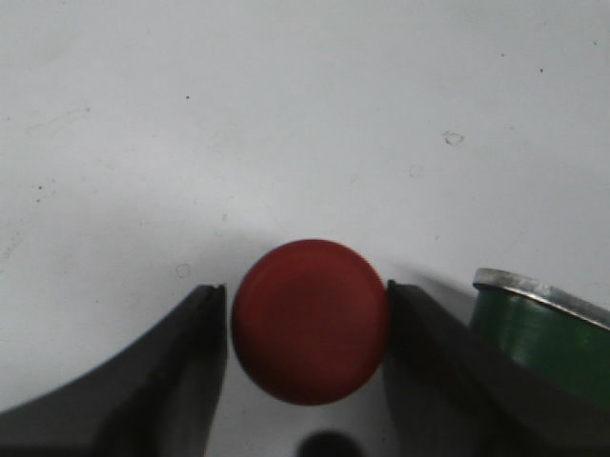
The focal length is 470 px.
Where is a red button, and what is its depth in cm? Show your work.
Pixel: (312, 314)
Edge pixels: (310, 240), (310, 404)
Size in pixels = 404 − 240 = 164 px
Actual size ≈ 3.9 cm
Distance from the camera = focal length × actual size ÷ size in pixels = 470 × 3.9 ÷ 164 = 11.2 cm
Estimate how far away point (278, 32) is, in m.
0.208
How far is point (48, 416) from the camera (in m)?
0.065
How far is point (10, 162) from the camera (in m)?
0.181
